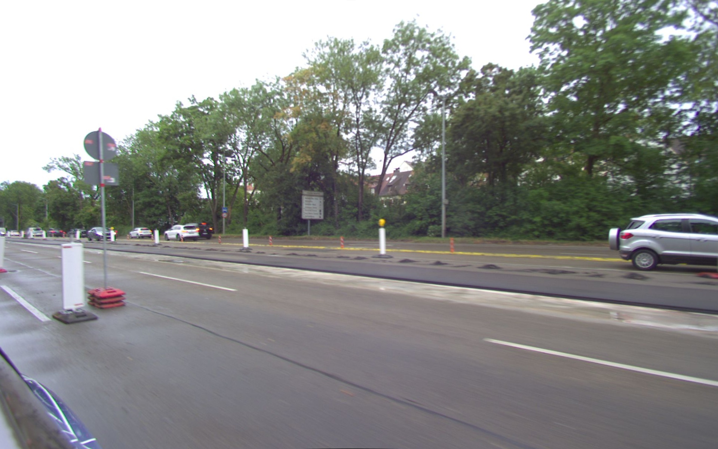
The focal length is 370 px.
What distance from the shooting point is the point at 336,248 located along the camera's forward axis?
25161 millimetres

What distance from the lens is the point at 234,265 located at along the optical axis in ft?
52.5

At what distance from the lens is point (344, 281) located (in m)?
10.6

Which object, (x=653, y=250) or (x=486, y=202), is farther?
(x=486, y=202)

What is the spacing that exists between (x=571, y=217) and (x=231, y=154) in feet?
127

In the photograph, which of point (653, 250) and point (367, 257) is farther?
point (367, 257)

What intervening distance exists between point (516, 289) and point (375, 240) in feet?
72.3

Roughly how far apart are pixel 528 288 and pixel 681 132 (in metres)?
24.3

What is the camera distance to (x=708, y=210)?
58.7 ft

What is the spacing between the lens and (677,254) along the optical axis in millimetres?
10382

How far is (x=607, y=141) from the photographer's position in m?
20.9

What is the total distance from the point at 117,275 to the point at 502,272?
12553mm

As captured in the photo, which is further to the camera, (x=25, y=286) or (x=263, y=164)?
(x=263, y=164)

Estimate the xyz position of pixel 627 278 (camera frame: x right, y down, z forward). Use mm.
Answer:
(6892, 1357, 9393)

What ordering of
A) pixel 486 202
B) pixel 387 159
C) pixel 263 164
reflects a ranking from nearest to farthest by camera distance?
pixel 486 202, pixel 387 159, pixel 263 164

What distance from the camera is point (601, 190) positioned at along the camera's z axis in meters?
21.0

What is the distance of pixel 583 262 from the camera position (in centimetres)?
1337

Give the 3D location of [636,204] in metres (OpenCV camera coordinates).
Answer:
(15.19, -0.96, 20.03)

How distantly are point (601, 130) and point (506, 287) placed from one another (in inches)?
829

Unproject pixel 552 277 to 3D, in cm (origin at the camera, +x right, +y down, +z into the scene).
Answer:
(526, 138, 985)

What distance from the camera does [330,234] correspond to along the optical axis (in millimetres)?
34872

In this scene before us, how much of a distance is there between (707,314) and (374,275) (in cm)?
734

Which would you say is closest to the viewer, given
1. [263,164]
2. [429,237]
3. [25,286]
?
[25,286]
